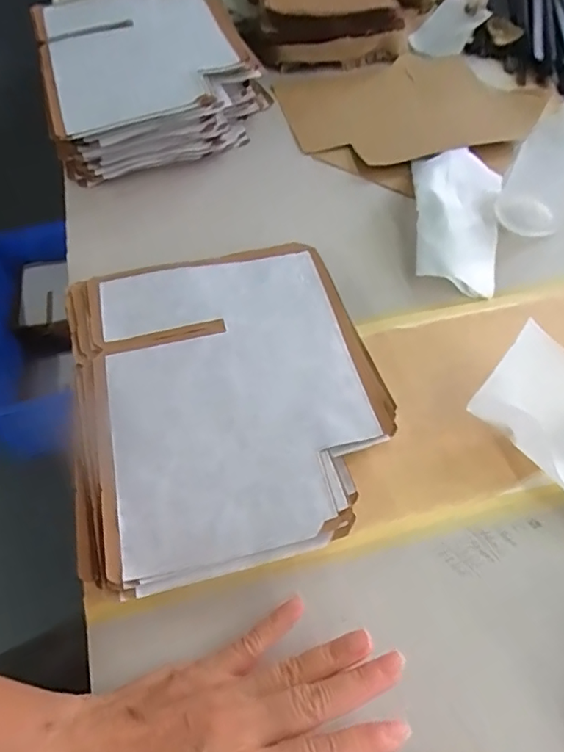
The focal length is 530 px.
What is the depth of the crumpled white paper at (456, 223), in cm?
50.7
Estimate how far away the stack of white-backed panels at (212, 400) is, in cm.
39.0
